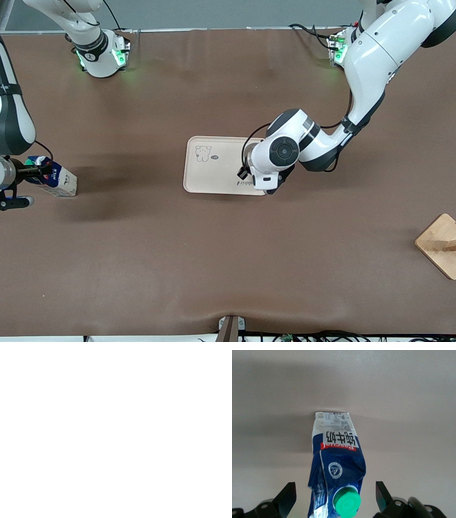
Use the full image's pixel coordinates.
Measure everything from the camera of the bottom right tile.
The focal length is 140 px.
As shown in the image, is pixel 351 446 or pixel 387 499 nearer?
pixel 387 499

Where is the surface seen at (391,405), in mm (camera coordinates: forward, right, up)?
(318, 110, 68)

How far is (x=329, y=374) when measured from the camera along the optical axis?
270mm

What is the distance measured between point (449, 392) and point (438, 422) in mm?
78

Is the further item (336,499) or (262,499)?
(262,499)

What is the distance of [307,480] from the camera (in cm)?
39.6

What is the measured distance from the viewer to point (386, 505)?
111mm

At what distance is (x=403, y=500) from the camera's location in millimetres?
99

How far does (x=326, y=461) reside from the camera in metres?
0.153

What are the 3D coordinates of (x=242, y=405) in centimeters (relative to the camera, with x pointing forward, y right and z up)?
(27.7, -21.3, 5.9)

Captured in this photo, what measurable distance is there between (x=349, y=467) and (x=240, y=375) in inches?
10.55

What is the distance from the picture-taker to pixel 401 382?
29.4cm

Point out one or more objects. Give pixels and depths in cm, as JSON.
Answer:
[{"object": "carton", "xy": [337, 455], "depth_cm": 16.3}]

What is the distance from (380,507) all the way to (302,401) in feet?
0.809

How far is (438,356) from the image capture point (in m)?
0.278

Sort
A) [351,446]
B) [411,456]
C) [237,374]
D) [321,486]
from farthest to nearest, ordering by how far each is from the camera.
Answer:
[411,456], [237,374], [351,446], [321,486]

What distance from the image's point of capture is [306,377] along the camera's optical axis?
10.51 inches

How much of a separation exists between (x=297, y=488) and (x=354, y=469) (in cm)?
31.9
